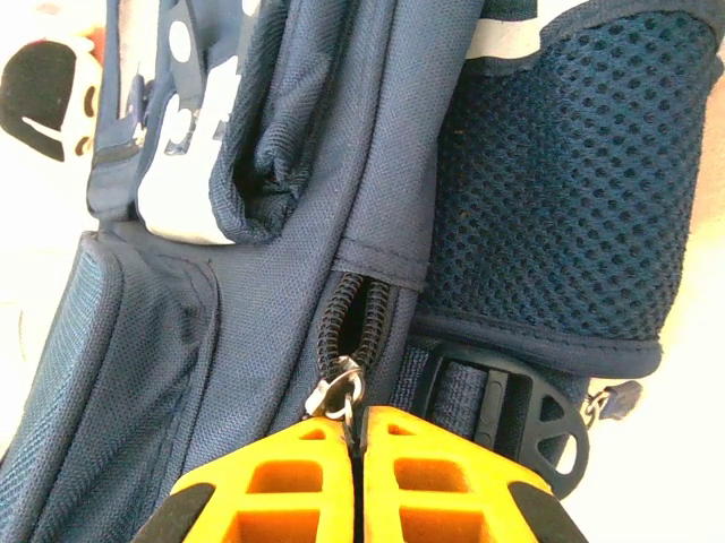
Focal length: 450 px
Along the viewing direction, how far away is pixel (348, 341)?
9.7 centimetres
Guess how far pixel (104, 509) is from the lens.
12.1 centimetres
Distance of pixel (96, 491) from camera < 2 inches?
no
